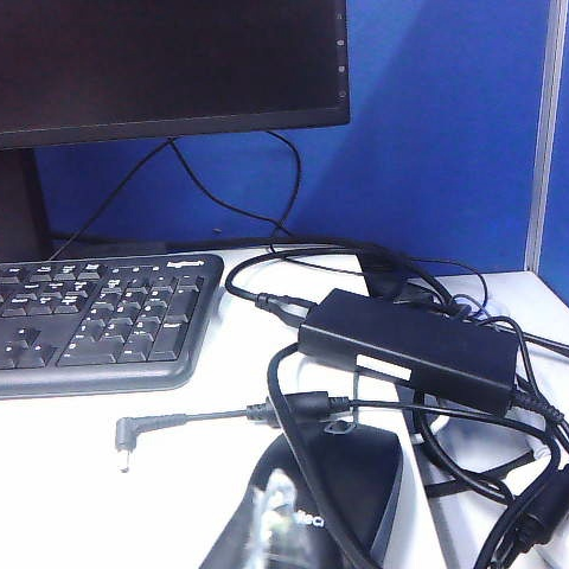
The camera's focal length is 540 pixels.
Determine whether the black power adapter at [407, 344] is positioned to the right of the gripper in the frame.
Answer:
Yes.
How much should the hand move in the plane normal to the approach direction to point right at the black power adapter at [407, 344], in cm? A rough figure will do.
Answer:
right: 6, down: 12
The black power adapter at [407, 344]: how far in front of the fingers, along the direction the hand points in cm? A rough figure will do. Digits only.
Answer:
20
